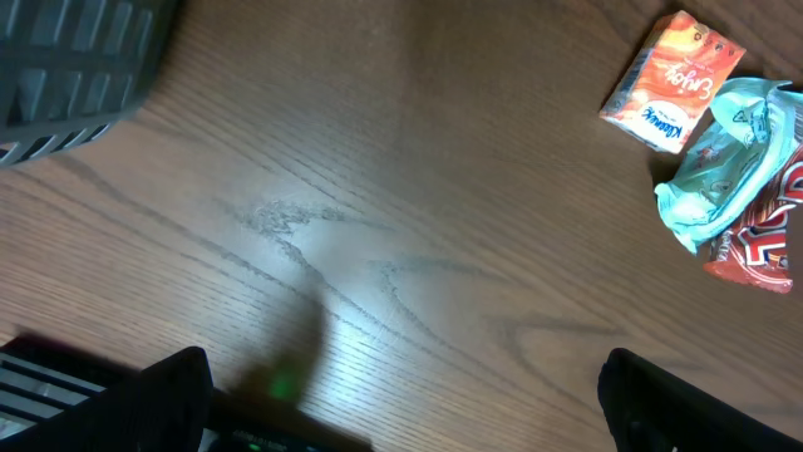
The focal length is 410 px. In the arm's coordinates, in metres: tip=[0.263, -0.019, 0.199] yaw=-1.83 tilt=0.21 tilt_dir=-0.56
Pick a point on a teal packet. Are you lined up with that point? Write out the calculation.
Teal packet: pixel (745, 146)
Where the gripper would land: (384, 197)
Gap right in the picture ≈ 0.237 m
Gap up in the picture ≈ 0.042 m
Picture right, in the arm's axes = (cos(yaw), sin(yaw)) = (cos(-1.83), sin(-1.83)) = (-0.256, -0.967)
Picture up, in the arm's axes = (-sin(yaw), cos(yaw)) = (0.967, -0.256)
Move = gap right × picture right + gap up × picture up = 0.237 × (-0.256, -0.967) + 0.042 × (0.967, -0.256) = (-0.020, -0.240) m
New position = tip + move = (0.263, -0.019) + (-0.020, -0.240) = (0.243, -0.259) m
Length of the move = √((-0.020)² + (-0.240)²) = 0.241 m
Lined up (within 0.02 m)? 0.241 ≥ 0.02, so no
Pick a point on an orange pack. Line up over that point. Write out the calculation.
Orange pack: pixel (686, 58)
Where the gripper would land: (384, 197)
Gap right in the picture ≈ 0.188 m
Gap up in the picture ≈ 0.095 m
Picture right, in the arm's axes = (cos(yaw), sin(yaw)) = (cos(-1.83), sin(-1.83)) = (-0.256, -0.967)
Picture up, in the arm's axes = (-sin(yaw), cos(yaw)) = (0.967, -0.256)
Move = gap right × picture right + gap up × picture up = 0.188 × (-0.256, -0.967) + 0.095 × (0.967, -0.256) = (0.044, -0.206) m
New position = tip + move = (0.263, -0.019) + (0.044, -0.206) = (0.307, -0.225) m
Length of the move = √(0.044² + (-0.206)²) = 0.211 m
Lined up already (within 0.02 m)? 0.211 ≥ 0.02, so no
